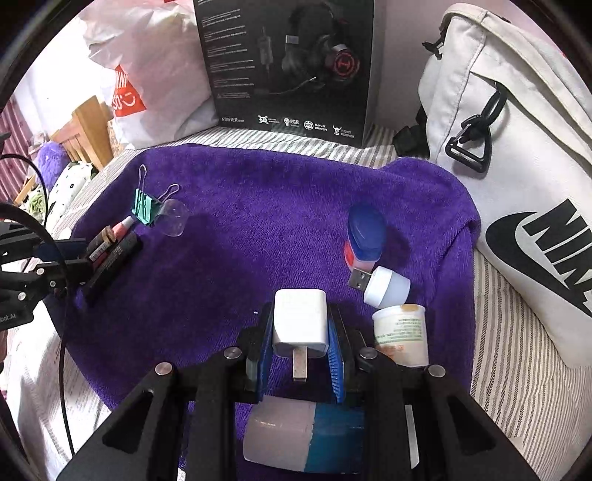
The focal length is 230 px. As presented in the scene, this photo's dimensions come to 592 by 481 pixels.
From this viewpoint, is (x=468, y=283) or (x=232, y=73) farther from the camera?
(x=232, y=73)

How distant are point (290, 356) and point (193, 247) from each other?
0.110 metres

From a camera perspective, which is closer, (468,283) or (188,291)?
(468,283)

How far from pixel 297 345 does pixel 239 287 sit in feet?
0.200

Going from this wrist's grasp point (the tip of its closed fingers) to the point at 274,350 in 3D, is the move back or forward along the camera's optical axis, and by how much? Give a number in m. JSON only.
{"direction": "back", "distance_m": 0.027}

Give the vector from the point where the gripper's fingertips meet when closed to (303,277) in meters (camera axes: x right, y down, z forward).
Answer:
(0.001, -0.020, 0.014)

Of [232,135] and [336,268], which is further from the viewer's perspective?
[232,135]

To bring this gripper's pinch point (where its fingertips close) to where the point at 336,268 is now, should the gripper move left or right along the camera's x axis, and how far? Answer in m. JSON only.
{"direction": "right", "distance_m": 0.022}

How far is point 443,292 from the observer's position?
116 millimetres

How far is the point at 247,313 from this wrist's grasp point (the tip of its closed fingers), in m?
0.033

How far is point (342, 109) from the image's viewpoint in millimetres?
207

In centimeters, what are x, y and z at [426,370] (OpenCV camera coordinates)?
(4.6, 4.4, 6.6)

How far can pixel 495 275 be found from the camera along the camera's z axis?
13.8cm

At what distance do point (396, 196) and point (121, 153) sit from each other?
46.2 centimetres

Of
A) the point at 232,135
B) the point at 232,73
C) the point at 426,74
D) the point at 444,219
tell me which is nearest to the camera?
the point at 444,219

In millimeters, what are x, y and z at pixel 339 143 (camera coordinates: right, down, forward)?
(46, -127, 246)

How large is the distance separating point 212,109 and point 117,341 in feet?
1.036

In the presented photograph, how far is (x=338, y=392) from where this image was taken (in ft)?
0.228

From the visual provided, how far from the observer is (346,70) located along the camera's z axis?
0.167m

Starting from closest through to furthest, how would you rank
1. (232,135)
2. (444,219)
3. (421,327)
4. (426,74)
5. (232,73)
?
(421,327), (444,219), (426,74), (232,73), (232,135)

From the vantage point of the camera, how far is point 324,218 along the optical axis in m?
0.168

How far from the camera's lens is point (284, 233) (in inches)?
6.43

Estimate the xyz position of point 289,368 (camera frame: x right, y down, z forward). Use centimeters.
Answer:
(-0.6, 6.4, 11.2)

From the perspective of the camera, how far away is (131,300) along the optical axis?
0.450 feet

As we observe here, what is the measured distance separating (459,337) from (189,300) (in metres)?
0.163

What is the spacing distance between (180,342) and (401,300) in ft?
0.436

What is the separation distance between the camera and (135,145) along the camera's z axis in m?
0.282
